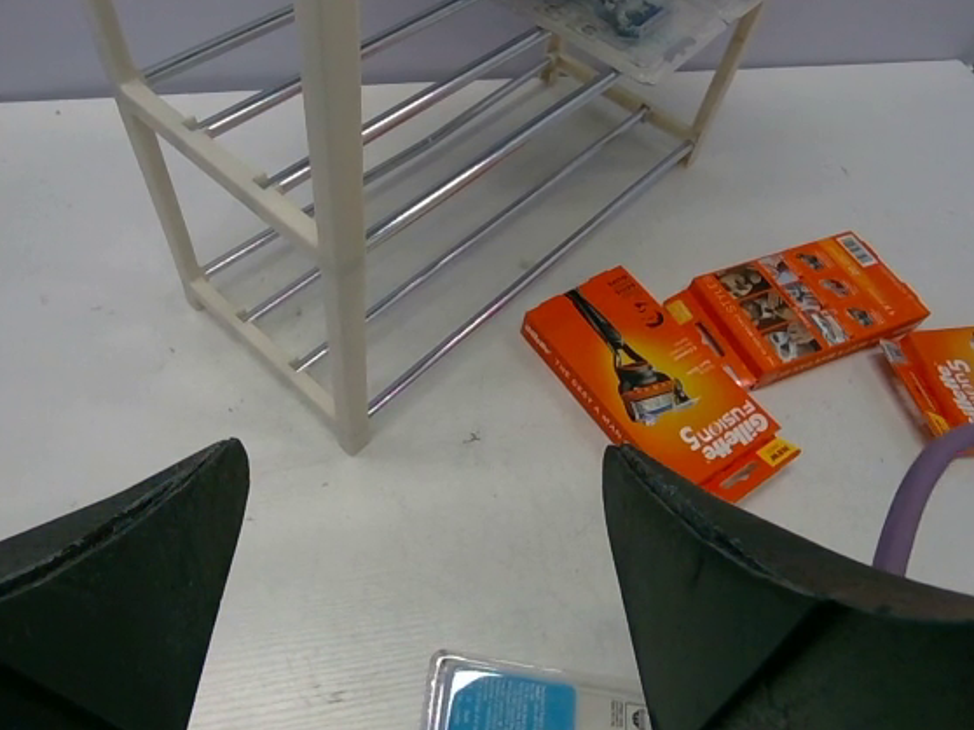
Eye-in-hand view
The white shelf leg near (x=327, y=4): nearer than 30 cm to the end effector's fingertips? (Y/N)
Y
